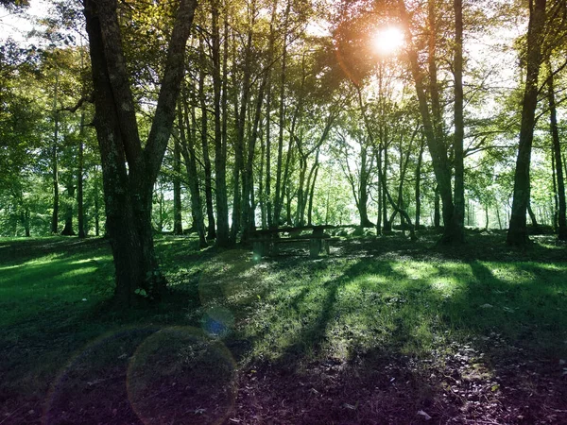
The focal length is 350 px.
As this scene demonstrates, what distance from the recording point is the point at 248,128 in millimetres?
21531

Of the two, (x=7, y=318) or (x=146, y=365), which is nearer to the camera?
(x=146, y=365)

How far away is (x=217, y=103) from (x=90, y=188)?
20.0 metres

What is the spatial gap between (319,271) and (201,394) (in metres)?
5.63

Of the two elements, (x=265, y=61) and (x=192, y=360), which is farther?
(x=265, y=61)

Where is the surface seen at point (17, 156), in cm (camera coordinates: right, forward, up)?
(-1297, 1720, 274)

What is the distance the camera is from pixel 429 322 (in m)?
4.54

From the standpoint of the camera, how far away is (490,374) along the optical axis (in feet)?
10.7

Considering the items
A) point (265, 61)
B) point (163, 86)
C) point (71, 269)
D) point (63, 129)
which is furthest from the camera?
point (63, 129)

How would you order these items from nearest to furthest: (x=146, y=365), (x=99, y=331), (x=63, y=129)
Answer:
(x=146, y=365) < (x=99, y=331) < (x=63, y=129)

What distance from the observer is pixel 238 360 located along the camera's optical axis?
3.86m

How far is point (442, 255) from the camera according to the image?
10734 millimetres

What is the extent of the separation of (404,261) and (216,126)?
31.5 ft

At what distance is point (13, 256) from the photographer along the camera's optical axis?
53.5 ft

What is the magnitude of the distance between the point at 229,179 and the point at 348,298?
61.0 ft

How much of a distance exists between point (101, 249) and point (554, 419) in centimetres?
1732

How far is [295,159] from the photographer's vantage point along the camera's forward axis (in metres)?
29.2

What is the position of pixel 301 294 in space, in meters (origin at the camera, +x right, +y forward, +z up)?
(0.33, 6.36, -1.47)

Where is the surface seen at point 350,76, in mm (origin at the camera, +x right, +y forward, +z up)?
(3377, 17891, 6922)

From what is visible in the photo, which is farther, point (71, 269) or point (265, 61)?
point (265, 61)

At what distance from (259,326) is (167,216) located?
38352 mm

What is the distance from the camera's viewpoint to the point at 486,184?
32156 mm

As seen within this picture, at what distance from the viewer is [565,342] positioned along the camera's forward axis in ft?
12.6
